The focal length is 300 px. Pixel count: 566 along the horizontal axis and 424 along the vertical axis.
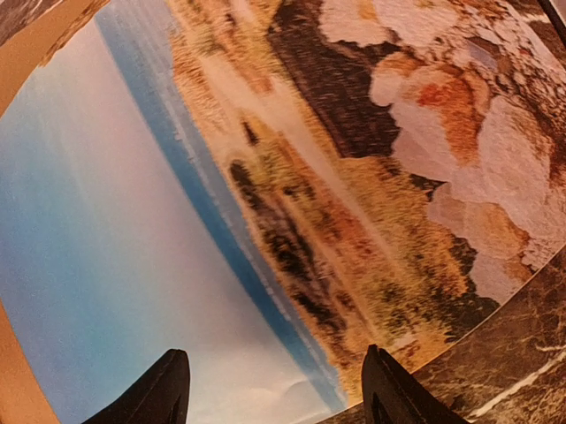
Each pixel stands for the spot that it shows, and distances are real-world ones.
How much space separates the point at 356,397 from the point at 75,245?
16.7 centimetres

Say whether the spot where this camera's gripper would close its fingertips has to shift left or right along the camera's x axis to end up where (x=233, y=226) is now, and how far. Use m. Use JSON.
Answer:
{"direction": "left", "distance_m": 0.018}

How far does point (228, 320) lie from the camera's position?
12.6cm

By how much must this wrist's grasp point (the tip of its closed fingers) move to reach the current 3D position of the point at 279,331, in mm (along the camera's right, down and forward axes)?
(1, -2, 28)

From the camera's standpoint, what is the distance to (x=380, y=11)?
0.389 feet

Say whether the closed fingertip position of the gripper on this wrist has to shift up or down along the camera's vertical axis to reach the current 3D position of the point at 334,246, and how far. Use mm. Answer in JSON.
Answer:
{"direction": "up", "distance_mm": 39}

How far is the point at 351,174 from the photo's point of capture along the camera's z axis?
0.119m

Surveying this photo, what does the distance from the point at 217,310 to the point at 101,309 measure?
72mm

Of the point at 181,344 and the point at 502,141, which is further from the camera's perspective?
the point at 181,344

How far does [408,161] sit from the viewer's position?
4.49 inches

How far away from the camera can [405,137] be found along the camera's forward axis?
0.376 ft

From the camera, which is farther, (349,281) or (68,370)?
(68,370)

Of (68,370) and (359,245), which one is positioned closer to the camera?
(359,245)

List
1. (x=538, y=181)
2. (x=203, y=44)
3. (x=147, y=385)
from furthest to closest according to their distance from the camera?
(x=203, y=44), (x=538, y=181), (x=147, y=385)

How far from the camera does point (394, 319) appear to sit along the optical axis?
0.112m

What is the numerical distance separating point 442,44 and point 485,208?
3.08 inches

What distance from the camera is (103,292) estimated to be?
5.58 inches

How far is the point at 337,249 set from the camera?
0.388 ft

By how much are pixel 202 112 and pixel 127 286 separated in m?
0.094

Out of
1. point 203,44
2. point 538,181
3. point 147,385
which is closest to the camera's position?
point 147,385

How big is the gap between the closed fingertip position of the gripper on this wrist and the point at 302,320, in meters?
0.029

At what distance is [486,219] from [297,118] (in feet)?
0.301

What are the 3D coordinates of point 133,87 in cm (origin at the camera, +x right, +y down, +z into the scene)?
(-7.8, -6.8, 14.4)

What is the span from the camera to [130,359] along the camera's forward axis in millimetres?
137

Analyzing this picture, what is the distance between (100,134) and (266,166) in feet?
0.328

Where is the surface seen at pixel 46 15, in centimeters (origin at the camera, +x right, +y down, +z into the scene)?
(-20.5, -17.7, 17.7)

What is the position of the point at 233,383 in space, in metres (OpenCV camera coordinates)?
(-0.019, 0.079, 0.124)
